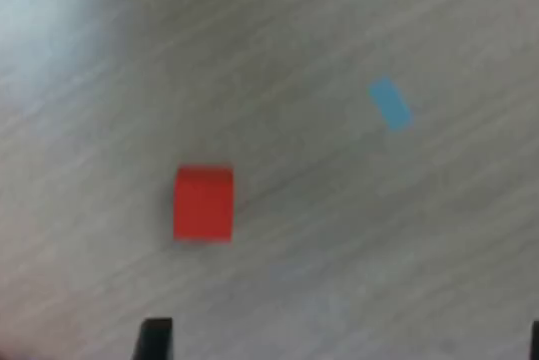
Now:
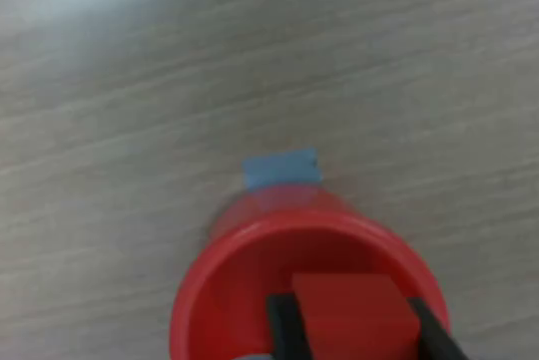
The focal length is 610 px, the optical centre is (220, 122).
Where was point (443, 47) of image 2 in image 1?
[8, 187]
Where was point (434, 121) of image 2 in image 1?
[28, 251]
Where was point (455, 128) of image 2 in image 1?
[49, 252]
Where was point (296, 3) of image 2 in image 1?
out of view
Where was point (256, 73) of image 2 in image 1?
out of view
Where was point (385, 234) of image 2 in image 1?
out of view
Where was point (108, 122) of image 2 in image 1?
out of view
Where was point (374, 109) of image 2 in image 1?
out of view
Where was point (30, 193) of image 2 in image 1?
out of view
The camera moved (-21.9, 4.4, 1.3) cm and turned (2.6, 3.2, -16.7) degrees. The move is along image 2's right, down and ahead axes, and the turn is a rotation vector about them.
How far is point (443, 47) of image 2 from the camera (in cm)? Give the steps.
Match in image 1: (8, 187)
Lens distortion: small
With the camera's turn undone = (8, 187) rotated by (-2.6, -3.2, 16.7) degrees = (-46, 146)
Disparity in x = -46 − 443 = -489 px
Pixels from centre = -46 − 220 = -266 px
Depth = (focal length × move right − pixels from centre × move ahead) ÷ disparity = (610 × (-21.9) − (-266) × 1.3) ÷ (-489) = (-13359 − (-345.8)) ÷ (-489) = -13013.2 ÷ (-489) = 26.6 cm
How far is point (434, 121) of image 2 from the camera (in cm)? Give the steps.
Match in image 1: (28, 251)
Lens distortion: small
With the camera's turn undone = (28, 251) rotated by (-2.6, -3.2, 16.7) degrees = (-46, 215)
Disparity in x = -46 − 434 = -480 px
Pixels from centre = -46 − 220 = -266 px
Depth = (focal length × move right − pixels from centre × move ahead) ÷ disparity = (610 × (-21.9) − (-266) × 1.3) ÷ (-480) = (-13359 − (-345.8)) ÷ (-480) = -13013.2 ÷ (-480) = 27.1 cm
